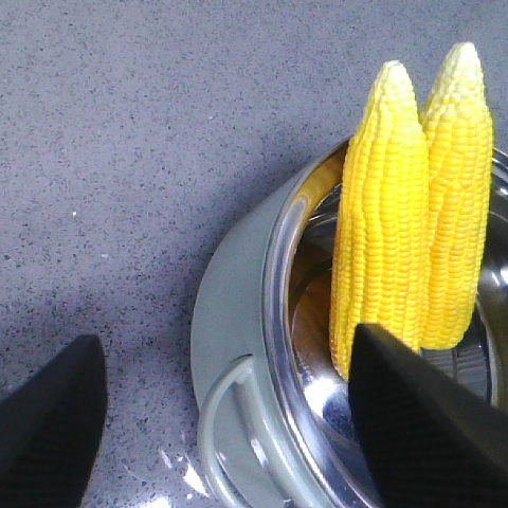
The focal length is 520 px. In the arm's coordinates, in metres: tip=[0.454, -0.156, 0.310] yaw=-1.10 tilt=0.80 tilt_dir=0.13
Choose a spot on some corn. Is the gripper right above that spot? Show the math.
Corn: pixel (379, 248)
Going straight down, the gripper lands at: (94, 406)
Gap right in the picture ~ 0.119 m
Gap up in the picture ~ 0.074 m
Picture right, in the arm's axes = (cos(yaw), sin(yaw)) = (cos(-1.10), sin(-1.10)) = (0.454, -0.891)
Picture up, in the arm's axes = (-sin(yaw), cos(yaw)) = (0.891, 0.454)
Move = gap right * picture right + gap up * picture up = 0.119 * (0.454, -0.891) + 0.074 * (0.891, 0.454) = (0.120, -0.072) m
Target = tip + move = (0.454, -0.156) + (0.120, -0.072) = (0.574, -0.228) m
Length of the move = sqrt(0.120**2 + (-0.072)**2) = 0.140 m
Lined up (within 0.02 m)? 0.140 >= 0.02, so no
